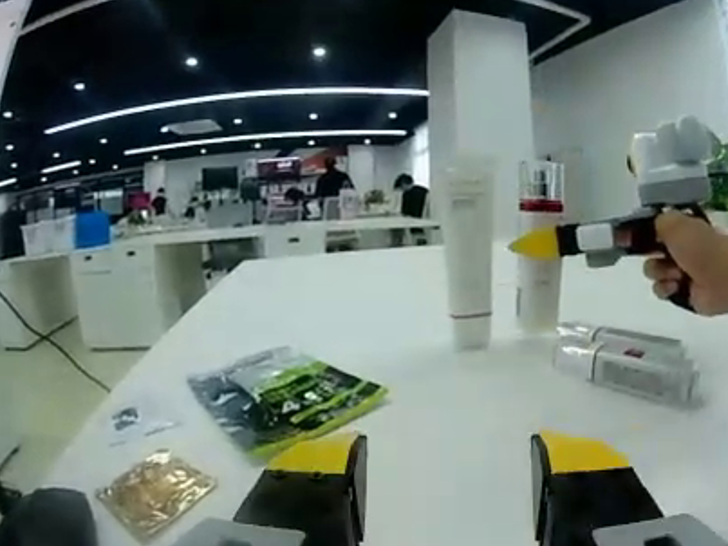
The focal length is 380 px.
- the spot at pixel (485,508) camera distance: 152 mm.
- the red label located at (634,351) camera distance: 236 mm.
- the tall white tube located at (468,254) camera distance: 342 mm.
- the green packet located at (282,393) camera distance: 290 mm.
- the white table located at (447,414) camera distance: 244 mm.
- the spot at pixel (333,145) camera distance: 5541 mm.
